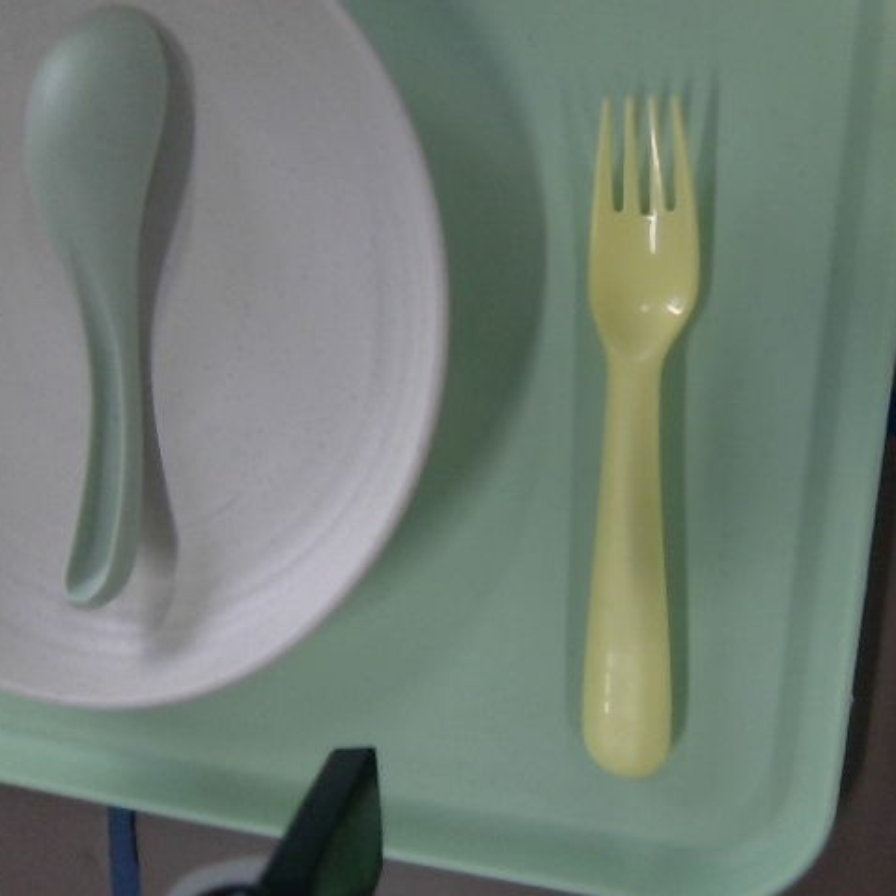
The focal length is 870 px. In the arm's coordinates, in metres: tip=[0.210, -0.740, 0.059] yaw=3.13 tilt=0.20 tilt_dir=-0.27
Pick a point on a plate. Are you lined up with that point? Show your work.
Plate: at (294, 262)
Where the gripper would land: (662, 685)
Error right in the picture ≈ -0.088 m
Error up in the picture ≈ 0.103 m
Picture right, in the arm's axes = (cos(yaw), sin(yaw)) = (cos(3.13), sin(3.13)) = (-1.000, 0.012)
Picture up, in the arm's axes = (-sin(yaw), cos(yaw)) = (-0.012, -1.000)
Move = error right × picture right + error up × picture up = -0.088 × (-1.000, 0.012) + 0.103 × (-0.012, -1.000) = (0.087, -0.104) m
New position = tip + move = (0.210, -0.740) + (0.087, -0.104) = (0.297, -0.844) m
Distance to move = √(0.087² + (-0.104)²) = 0.136 m
Lined up (within 0.02 m)? 0.136 ≥ 0.02, so no
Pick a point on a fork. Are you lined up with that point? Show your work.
Fork: at (641, 241)
Where the gripper would land: (662, 685)
Error right in the picture ≈ -0.002 m
Error up in the picture ≈ 0.103 m
Picture right, in the arm's axes = (cos(yaw), sin(yaw)) = (cos(3.13), sin(3.13)) = (-1.000, 0.012)
Picture up, in the arm's axes = (-sin(yaw), cos(yaw)) = (-0.012, -1.000)
Move = error right × picture right + error up × picture up = -0.002 × (-1.000, 0.012) + 0.103 × (-0.012, -1.000) = (0.001, -0.103) m
New position = tip + move = (0.210, -0.740) + (0.001, -0.103) = (0.211, -0.843) m
Distance to move = √(0.001² + (-0.103)²) = 0.103 m
Lined up (within 0.02 m)? 0.103 ≥ 0.02, so no
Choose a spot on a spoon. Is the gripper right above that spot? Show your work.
Spoon: at (98, 94)
Where the gripper would land: (662, 685)
Error right in the picture ≈ -0.129 m
Error up in the picture ≈ 0.144 m
Picture right, in the arm's axes = (cos(yaw), sin(yaw)) = (cos(3.13), sin(3.13)) = (-1.000, 0.012)
Picture up, in the arm's axes = (-sin(yaw), cos(yaw)) = (-0.012, -1.000)
Move = error right × picture right + error up × picture up = -0.129 × (-1.000, 0.012) + 0.144 × (-0.012, -1.000) = (0.127, -0.146) m
New position = tip + move = (0.210, -0.740) + (0.127, -0.146) = (0.337, -0.886) m
Distance to move = √(0.127² + (-0.146)²) = 0.194 m
Lined up (within 0.02 m)? 0.194 ≥ 0.02, so no
